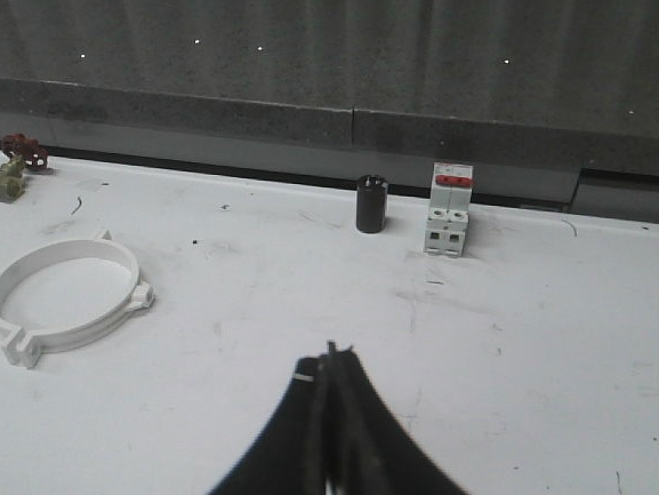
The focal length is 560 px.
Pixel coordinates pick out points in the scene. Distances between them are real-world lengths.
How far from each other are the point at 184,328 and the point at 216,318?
27 mm

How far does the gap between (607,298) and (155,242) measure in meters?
0.413

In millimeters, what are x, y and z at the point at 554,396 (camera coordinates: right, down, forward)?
(161, 106, 409)

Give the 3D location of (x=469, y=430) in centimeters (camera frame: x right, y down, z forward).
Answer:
(9.5, 12.4, 38.7)

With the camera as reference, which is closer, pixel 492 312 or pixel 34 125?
pixel 492 312

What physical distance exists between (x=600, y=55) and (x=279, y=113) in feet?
1.294

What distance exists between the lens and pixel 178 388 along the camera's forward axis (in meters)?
0.412

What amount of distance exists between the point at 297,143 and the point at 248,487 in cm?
54.6

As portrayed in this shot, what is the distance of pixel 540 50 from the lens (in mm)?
686

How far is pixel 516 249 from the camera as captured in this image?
0.539 meters

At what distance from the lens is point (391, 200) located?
0.606 metres

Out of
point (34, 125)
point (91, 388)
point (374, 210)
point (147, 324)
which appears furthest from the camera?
point (34, 125)

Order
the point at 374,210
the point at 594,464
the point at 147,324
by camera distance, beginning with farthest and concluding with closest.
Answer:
the point at 374,210 > the point at 147,324 > the point at 594,464

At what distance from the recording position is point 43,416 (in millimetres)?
392

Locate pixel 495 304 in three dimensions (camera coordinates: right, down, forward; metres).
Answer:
(0.140, 0.048, 0.482)

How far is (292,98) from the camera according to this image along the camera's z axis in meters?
0.581

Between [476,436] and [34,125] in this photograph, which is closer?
[476,436]

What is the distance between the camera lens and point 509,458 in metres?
0.370

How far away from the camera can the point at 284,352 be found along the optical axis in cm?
43.9

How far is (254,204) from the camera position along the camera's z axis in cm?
60.0

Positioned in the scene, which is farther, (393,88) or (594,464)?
(393,88)

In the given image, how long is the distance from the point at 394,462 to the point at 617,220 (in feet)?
1.910

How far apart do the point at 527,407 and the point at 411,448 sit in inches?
14.00
